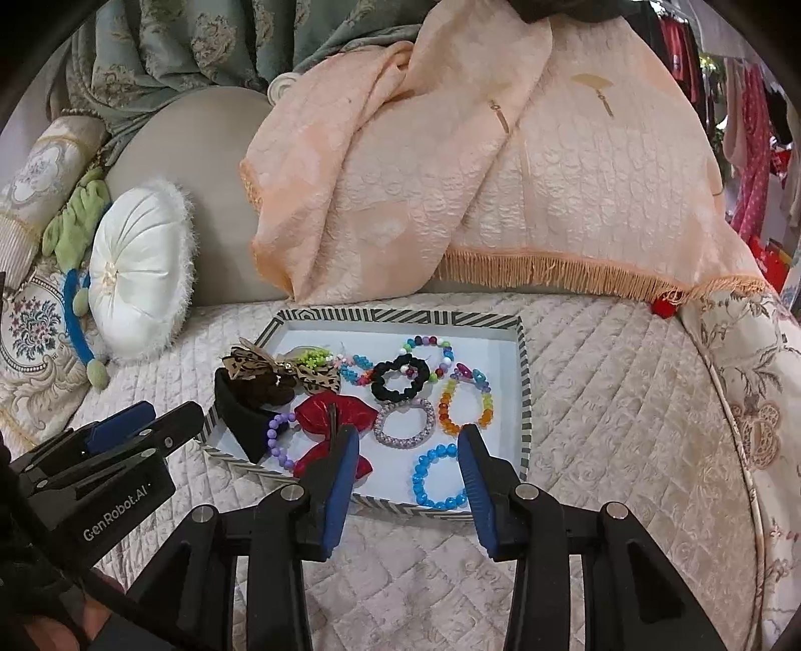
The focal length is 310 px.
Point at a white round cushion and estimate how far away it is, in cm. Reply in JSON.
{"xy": [148, 249], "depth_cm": 39.0}
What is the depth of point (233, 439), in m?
0.310
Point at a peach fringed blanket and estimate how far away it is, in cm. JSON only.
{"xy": [499, 150], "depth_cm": 30.8}
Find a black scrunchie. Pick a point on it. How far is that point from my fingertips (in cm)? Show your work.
Where the fingertips would meet: at (405, 440), depth ≈ 12.9 cm
Black scrunchie: at (382, 394), depth ≈ 31.4 cm
Ahead = object depth - fingertip depth = 31.4 - 12.9 = 18.5 cm
Right of the fingertips ≈ -2.2 cm
Down from the fingertips ≈ 0.3 cm
Straight-line distance = √(ahead² + right² + down²) = √(18.5² + (-2.2)² + 0.3²) = 18.6 cm
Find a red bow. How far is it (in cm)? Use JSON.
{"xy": [313, 412], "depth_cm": 29.6}
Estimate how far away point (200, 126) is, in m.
0.374
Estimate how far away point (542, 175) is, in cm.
31.3
